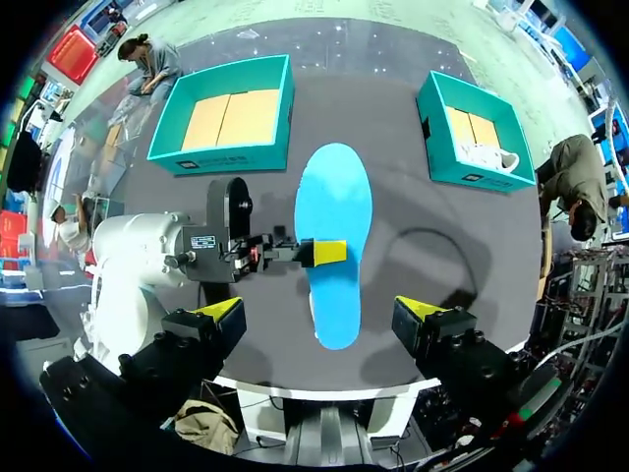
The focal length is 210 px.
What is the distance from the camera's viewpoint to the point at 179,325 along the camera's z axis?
61 millimetres

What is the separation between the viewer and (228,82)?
19.35 inches

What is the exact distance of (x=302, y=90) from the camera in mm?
549

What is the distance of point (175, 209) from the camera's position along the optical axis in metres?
0.522

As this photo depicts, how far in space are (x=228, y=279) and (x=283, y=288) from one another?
1.032ft

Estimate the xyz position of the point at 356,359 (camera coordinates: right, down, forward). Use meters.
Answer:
(0.100, 0.356, 0.472)

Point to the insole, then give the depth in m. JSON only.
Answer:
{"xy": [334, 210], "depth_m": 0.228}

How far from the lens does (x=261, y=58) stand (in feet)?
1.356

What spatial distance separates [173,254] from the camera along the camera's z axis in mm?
193

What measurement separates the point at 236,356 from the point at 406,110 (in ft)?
2.917

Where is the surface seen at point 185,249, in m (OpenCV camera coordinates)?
(-0.144, 0.024, 0.191)

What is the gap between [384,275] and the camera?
0.493 meters

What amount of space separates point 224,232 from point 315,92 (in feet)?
1.821

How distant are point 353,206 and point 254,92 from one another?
57.2 cm

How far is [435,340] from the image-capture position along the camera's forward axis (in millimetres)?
67

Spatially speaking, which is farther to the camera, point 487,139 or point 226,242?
point 487,139

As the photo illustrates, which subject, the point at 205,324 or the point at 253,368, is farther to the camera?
the point at 253,368

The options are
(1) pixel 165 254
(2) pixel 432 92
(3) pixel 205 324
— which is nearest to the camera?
(3) pixel 205 324
